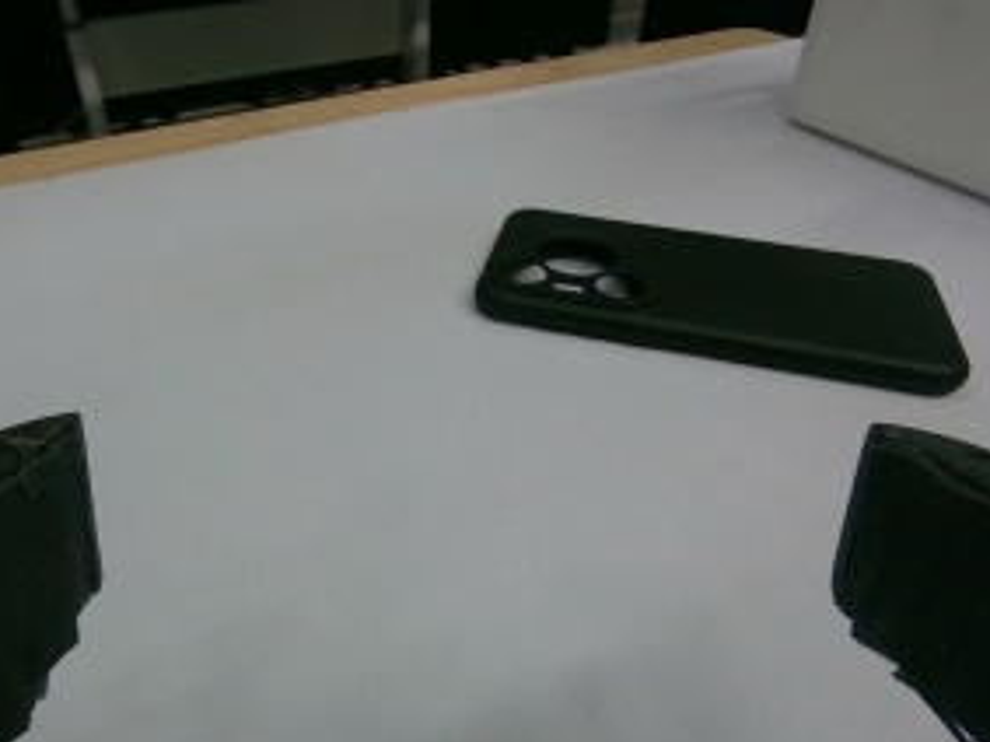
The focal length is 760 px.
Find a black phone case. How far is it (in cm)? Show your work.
Location: (820, 313)
Endpoints: (493, 256), (955, 335)
Apparent span = sqrt((955 - 493)^2 + (335 - 256)^2) = 469 px
True span ≈ 16.0 cm
Distance = focal length * true span / apparent span = 760 * 16.0 / 469 = 25.9 cm
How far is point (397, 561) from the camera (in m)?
0.194
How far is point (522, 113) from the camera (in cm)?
43.9
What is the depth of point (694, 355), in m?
0.261
